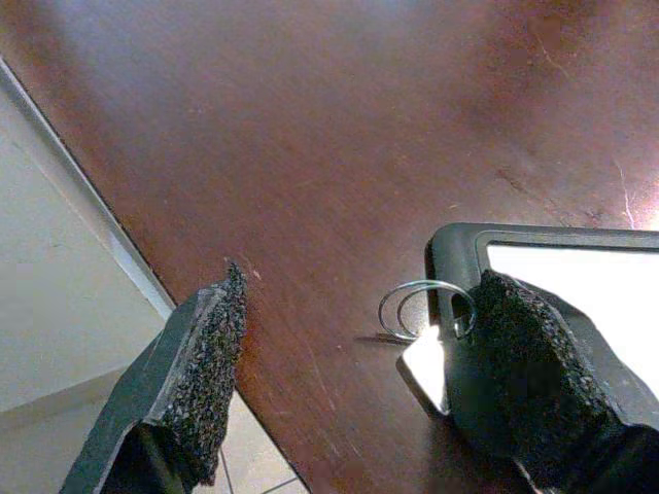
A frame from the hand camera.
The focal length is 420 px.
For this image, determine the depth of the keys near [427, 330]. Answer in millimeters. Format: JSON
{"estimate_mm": 114}

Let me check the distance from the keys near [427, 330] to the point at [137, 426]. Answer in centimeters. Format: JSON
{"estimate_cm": 7.6}

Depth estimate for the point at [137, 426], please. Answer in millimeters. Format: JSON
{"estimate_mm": 64}

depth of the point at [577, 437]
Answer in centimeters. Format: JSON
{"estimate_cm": 6.8}

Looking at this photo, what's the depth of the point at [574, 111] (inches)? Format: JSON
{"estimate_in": 6.4}

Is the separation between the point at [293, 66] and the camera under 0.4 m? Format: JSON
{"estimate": true}

